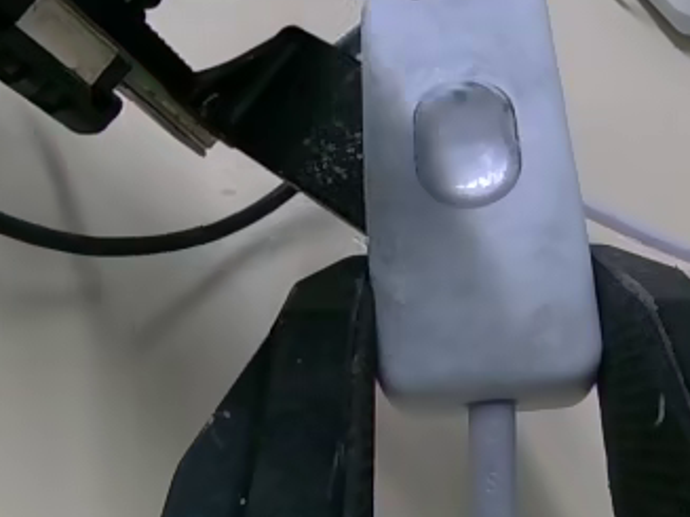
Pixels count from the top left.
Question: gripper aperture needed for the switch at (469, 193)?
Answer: 1.2 cm

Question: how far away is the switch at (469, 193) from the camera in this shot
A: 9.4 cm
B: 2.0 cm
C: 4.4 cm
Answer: A

